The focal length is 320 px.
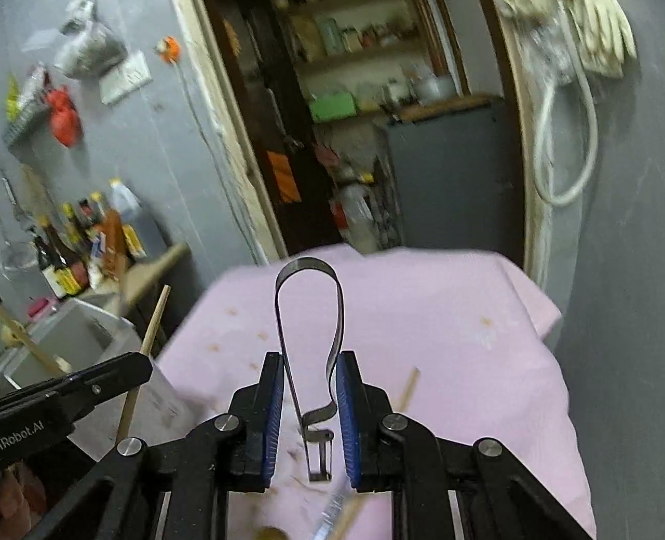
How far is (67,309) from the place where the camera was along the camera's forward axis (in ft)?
0.76

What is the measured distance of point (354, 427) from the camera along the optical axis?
78mm

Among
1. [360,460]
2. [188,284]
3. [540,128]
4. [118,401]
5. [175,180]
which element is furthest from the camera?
[188,284]

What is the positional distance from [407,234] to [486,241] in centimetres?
31.7

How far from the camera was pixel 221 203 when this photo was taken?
764mm

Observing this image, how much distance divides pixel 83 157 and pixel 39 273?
410 mm

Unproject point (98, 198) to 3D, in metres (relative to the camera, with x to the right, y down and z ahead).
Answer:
(-0.696, -0.225, 0.752)

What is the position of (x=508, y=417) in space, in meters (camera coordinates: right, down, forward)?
(0.153, 0.123, 0.221)

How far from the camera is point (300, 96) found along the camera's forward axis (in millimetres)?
1470

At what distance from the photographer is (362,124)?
6.041 ft

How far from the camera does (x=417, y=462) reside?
0.06 metres

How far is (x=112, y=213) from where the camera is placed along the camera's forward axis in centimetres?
68.4

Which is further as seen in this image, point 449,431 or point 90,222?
point 90,222

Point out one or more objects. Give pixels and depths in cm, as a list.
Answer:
- spoon handle (324,536): 17.5 cm
- metal peeler (311,326): 38.8 cm

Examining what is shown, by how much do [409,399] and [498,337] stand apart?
121mm

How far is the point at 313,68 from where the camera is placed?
5.565ft

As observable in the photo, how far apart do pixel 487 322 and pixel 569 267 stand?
61.5cm

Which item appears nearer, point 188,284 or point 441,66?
point 188,284
